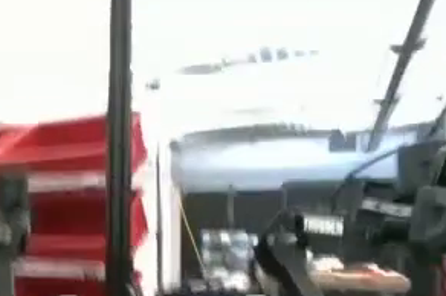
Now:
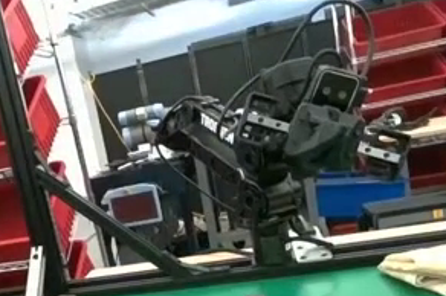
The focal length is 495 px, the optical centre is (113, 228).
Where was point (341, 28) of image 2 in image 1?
hidden
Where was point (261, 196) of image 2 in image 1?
moved
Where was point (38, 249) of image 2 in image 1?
out of view
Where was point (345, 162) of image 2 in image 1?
moved
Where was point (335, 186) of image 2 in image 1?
out of view
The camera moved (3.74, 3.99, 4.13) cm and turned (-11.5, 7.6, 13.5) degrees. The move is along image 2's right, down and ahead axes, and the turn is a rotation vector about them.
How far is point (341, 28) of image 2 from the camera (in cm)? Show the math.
Match in image 1: hidden, so can't triangulate
Depth by eye ≈ 352.9 cm
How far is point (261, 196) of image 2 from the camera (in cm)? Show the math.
Match in image 1: it moved, so can't triangulate
Depth by eye ≈ 70.1 cm
